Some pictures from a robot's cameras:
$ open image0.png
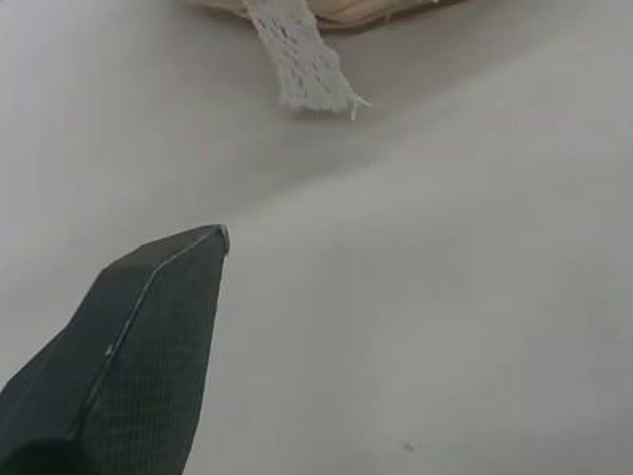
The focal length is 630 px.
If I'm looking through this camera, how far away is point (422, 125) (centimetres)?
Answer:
It's about 17.7 cm away.
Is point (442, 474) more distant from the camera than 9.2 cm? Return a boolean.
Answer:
True
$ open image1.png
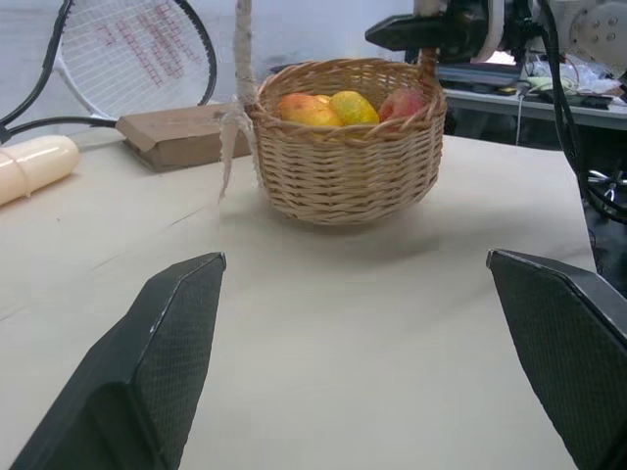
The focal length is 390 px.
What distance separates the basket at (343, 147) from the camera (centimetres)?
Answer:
It's 30.9 cm away.
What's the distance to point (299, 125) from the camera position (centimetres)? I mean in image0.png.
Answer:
Maybe 19.5 cm.
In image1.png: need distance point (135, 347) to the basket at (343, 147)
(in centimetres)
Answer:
Around 26.9 cm.
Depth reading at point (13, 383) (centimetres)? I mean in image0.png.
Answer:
It's about 6.6 cm away.
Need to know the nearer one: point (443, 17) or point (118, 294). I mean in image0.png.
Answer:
That's point (118, 294).
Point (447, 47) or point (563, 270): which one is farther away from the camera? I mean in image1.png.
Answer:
The more distant is point (447, 47).
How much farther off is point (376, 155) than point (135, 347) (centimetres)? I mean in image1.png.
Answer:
Point (376, 155) sits 25.6 cm further back.
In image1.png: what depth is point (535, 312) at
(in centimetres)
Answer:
Depth: 8.1 cm.
